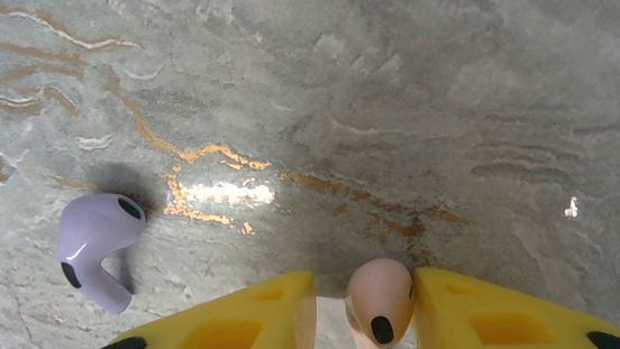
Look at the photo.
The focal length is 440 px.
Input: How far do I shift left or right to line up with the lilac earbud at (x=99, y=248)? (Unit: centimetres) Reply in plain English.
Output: Looks like 5.5 cm left.
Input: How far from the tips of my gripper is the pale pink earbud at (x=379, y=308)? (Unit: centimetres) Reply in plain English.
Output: 1.0 cm, roughly.
